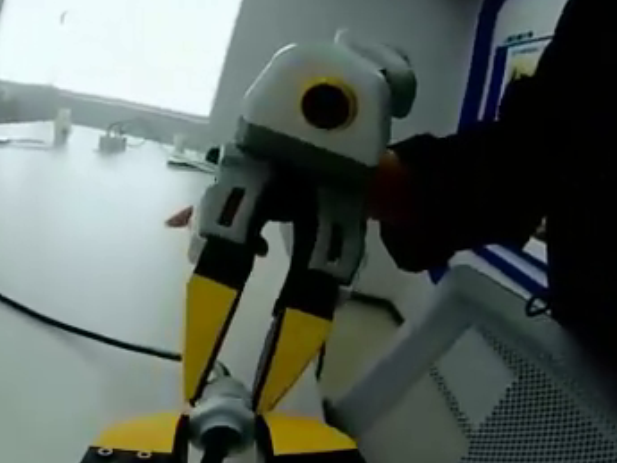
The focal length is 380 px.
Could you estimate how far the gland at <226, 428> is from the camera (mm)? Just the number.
103
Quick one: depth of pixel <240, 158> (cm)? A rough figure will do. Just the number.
19
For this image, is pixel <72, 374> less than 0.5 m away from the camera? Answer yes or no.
yes
